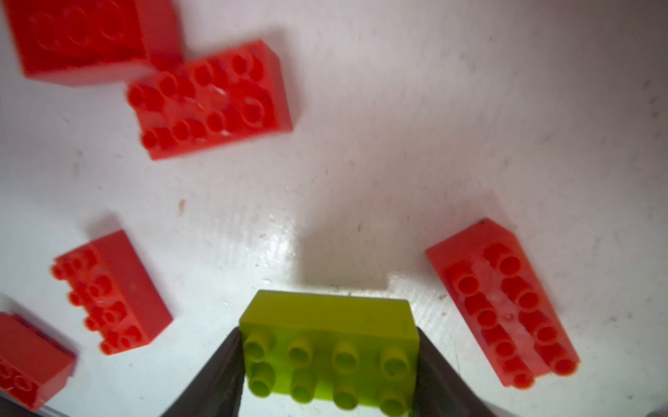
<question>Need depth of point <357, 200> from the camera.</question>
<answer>approx. 11.5 centimeters</answer>
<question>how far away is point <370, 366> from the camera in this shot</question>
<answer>approx. 8.2 centimeters</answer>
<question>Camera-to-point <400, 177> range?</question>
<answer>approx. 10.9 centimeters</answer>
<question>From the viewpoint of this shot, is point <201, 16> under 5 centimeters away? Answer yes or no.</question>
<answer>no</answer>
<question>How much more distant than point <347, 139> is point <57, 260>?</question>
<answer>approx. 2.3 centimeters</answer>
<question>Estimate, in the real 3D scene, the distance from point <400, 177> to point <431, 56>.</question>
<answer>approx. 4.7 centimeters</answer>
